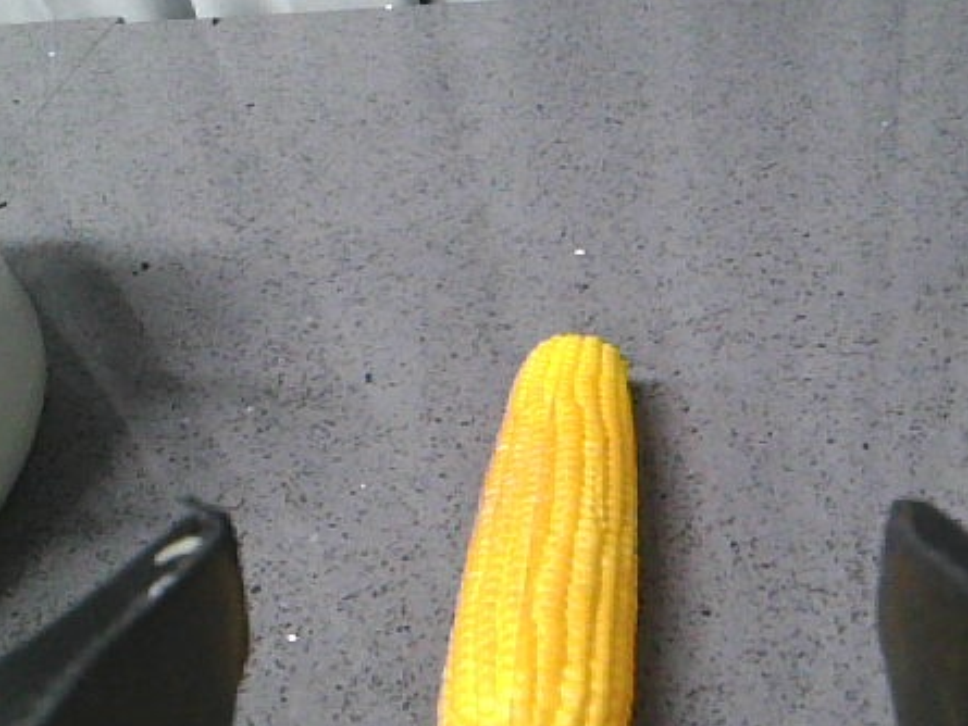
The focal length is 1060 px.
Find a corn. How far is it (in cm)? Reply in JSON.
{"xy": [542, 642], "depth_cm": 27.9}
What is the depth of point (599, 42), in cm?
61.3
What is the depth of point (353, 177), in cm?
54.3
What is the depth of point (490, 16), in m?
0.656
